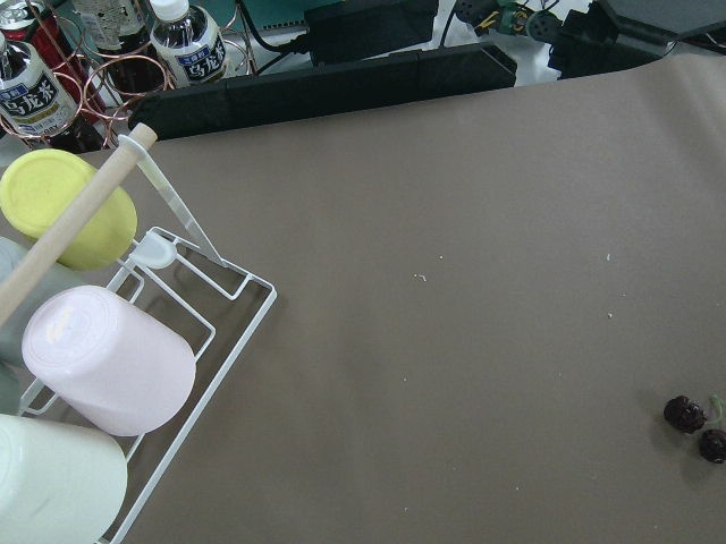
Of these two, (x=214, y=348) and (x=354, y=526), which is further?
(x=214, y=348)

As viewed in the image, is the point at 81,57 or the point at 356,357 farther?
the point at 81,57

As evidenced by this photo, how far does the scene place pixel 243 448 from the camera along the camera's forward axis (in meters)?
0.407

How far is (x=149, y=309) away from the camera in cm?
45.5

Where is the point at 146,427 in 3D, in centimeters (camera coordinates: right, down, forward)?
(-13.4, 9.5, 32.6)

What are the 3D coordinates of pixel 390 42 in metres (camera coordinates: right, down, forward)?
(0.035, -0.299, 0.679)

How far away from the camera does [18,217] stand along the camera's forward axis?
313 millimetres

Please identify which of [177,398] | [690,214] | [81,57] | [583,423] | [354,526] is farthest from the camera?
[81,57]

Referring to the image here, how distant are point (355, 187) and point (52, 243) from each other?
0.274 m

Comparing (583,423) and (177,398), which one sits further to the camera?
(583,423)

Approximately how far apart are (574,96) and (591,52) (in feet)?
0.287

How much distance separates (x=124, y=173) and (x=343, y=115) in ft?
0.893

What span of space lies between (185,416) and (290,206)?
204mm

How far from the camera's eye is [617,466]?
1.298ft

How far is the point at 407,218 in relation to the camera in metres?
0.484

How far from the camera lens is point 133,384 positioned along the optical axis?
298 millimetres

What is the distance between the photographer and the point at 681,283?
453 mm

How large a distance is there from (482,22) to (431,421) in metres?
0.519

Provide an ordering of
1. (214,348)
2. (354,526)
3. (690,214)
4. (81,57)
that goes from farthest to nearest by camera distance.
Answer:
(81,57)
(690,214)
(214,348)
(354,526)

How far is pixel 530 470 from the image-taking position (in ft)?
1.299

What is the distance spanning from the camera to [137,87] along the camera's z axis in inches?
24.06

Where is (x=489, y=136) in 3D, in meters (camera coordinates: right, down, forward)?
(0.123, -0.136, 0.518)

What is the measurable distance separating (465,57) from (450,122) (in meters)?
0.062
